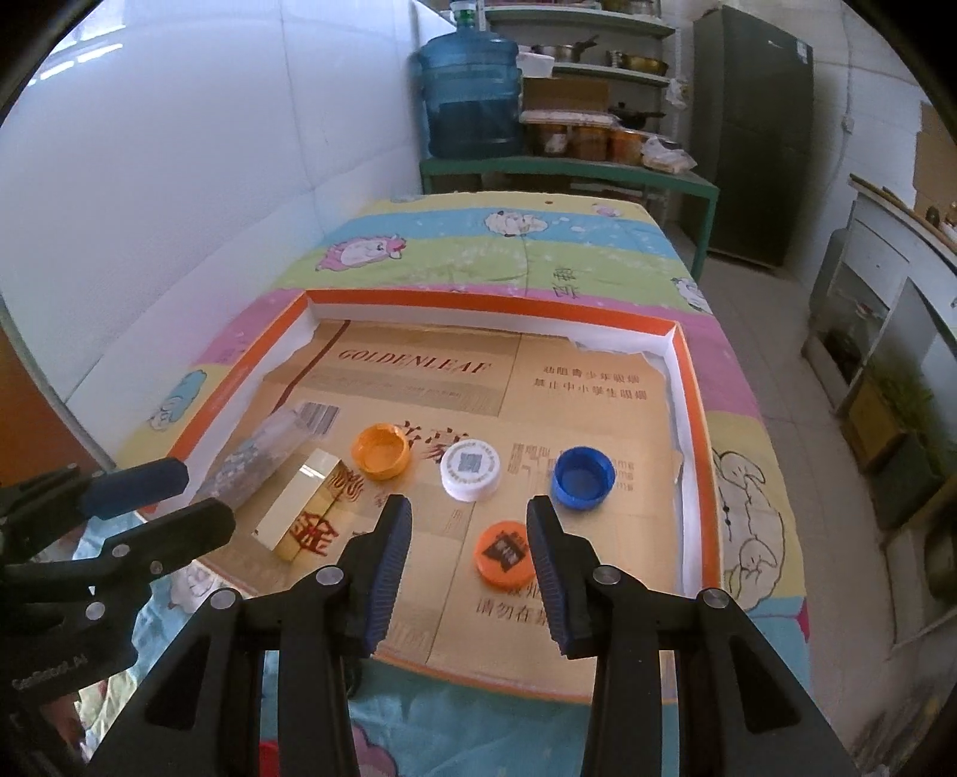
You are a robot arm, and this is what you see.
A person stands in front of the camera, facing it. Which of their hands, right or left, is farther from the QR code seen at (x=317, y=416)?

left

Rotate the picture 270 degrees clockwise. Does the QR code end up below or above the white cap seen at (x=470, y=468)?

below

If the camera were focused on the QR code, would switching to the orange lid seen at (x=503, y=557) mean focusing farther away?

no

To drag a selection box from the center of the QR code to the center of the orange lid in top-origin pixel coordinates, would the y displacement be negative or positive?

positive

